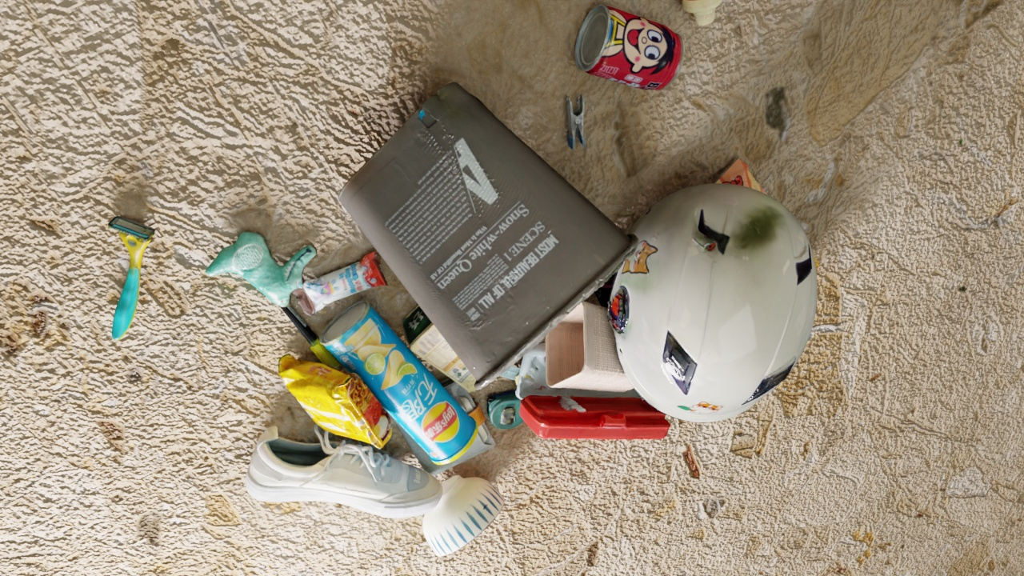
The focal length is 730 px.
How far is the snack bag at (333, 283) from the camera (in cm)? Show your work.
Edge pixels: (297, 301), (380, 267)
Real span across the view ~ 9.8 cm
Apparent span = sqrt((380 - 297)**2 + (301 - 267)**2) = 90 px
Depth = focal length * real span / apparent span = 730 * 9.8 / 90 = 79.5 cm
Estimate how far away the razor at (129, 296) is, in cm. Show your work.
Edge pixels: (118, 215), (121, 337)
Real span across the view ~ 12.3 cm
Apparent span = sqrt((121 - 118)**2 + (337 - 215)**2) = 122 px
Depth = focal length * real span / apparent span = 730 * 12.3 / 122 = 73.6 cm
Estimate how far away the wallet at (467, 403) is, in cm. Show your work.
Edge pixels: (411, 450), (479, 408)
Real span across the view ~ 10.4 cm
Apparent span = sqrt((479 - 411)**2 + (450 - 408)**2) = 80 px
Depth = focal length * real span / apparent span = 730 * 10.4 / 80 = 94.9 cm
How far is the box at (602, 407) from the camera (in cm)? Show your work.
Edge pixels: (520, 364), (665, 436)
Real span across the view ~ 20.7 cm
Apparent span = sqrt((665 - 520)**2 + (436 - 364)**2) = 162 px
Depth = focal length * real span / apparent span = 730 * 20.7 / 162 = 93.3 cm
